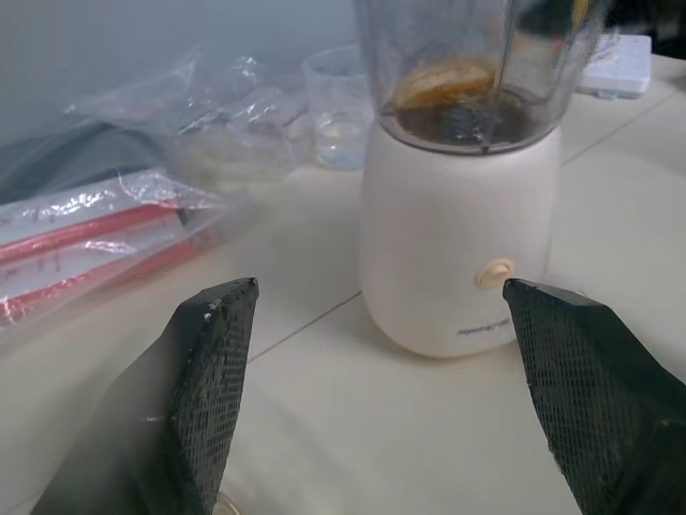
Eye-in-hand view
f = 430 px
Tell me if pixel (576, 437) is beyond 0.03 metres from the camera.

Yes.

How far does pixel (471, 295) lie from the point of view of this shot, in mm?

About 257 millimetres.

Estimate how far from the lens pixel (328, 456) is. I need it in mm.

Maybe 251 millimetres.

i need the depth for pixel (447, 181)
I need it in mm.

216 millimetres, roughly.

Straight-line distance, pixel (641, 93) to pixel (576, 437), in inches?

Straight line: 25.3 inches.

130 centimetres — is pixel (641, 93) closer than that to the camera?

Yes.

